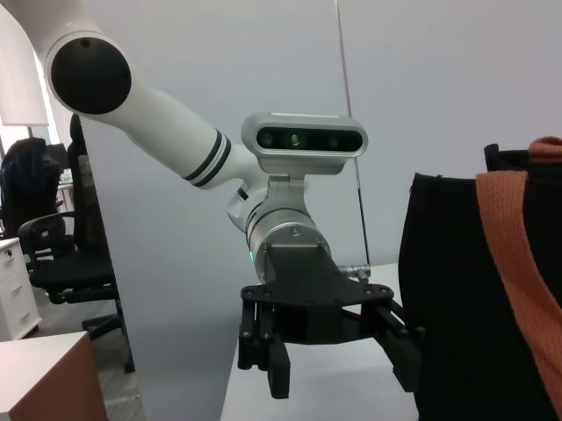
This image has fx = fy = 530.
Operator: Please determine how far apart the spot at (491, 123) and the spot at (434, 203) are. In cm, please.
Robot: About 55.4 cm
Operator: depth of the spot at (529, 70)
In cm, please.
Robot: About 76.9 cm
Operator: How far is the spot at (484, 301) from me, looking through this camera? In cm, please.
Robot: About 27.9 cm
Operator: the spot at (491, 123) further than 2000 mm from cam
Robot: No
